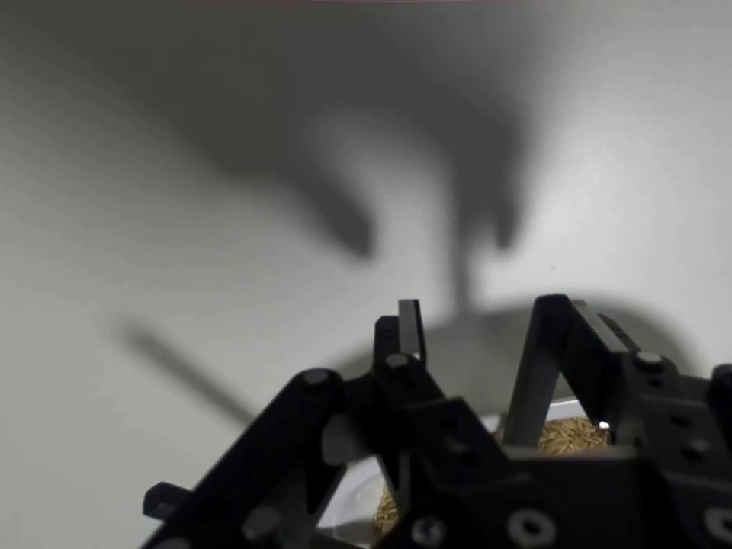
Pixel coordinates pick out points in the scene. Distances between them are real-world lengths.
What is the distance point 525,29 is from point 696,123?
0.07 metres

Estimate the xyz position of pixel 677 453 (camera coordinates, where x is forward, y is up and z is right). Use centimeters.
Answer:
(8.3, -2.9, 5.1)

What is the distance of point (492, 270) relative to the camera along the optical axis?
0.20 metres

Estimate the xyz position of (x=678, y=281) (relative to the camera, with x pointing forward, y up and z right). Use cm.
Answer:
(19.9, -0.3, 12.2)

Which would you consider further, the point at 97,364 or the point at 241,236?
the point at 97,364

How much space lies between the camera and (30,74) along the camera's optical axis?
0.521ft

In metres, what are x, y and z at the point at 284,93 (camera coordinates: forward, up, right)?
(0.162, 0.056, -0.025)

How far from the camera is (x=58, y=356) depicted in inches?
8.41

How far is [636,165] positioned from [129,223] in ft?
0.57

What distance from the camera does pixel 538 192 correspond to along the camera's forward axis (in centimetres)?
17.9

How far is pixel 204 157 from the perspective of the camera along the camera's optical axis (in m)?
0.17

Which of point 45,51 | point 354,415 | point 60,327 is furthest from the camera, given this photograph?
point 60,327

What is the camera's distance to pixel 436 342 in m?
0.21

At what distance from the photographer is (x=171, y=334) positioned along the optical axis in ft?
0.68

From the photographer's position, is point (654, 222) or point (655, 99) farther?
point (654, 222)

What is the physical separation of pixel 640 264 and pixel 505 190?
6.4 centimetres

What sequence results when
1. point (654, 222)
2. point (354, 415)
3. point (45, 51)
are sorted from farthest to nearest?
point (654, 222) > point (45, 51) > point (354, 415)

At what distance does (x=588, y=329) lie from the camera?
0.447 feet

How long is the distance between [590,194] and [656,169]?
0.02 metres

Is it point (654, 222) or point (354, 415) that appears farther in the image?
point (654, 222)

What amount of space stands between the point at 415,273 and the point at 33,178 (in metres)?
0.13

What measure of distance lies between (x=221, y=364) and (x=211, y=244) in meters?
0.06

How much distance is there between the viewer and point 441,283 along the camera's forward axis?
19.8cm
